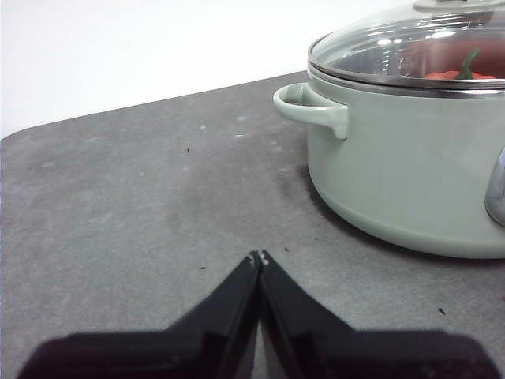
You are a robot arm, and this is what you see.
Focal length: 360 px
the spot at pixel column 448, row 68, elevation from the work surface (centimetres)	10.2
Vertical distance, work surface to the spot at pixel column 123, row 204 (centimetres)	0.0
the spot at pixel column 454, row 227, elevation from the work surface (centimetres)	5.0
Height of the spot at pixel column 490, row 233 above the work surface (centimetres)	4.6
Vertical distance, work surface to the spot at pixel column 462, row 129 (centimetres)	11.8
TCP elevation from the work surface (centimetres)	12.1
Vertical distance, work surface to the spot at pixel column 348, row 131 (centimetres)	10.6
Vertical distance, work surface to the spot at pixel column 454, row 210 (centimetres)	6.4
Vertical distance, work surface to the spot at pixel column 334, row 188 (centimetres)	4.9
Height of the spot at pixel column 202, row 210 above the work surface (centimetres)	0.0
